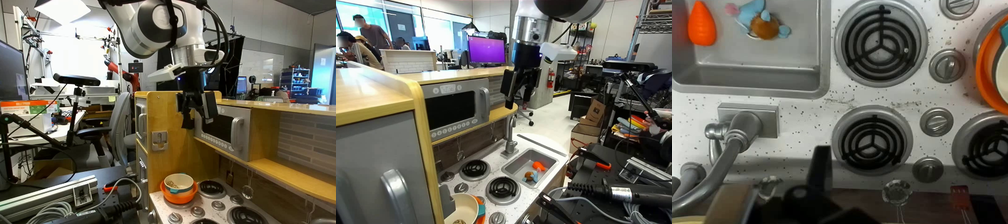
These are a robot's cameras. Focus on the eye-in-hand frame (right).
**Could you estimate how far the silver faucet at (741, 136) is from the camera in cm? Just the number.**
48.9

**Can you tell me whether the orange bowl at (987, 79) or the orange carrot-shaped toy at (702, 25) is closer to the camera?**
orange bowl

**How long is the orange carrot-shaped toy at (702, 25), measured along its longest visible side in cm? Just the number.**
6.8

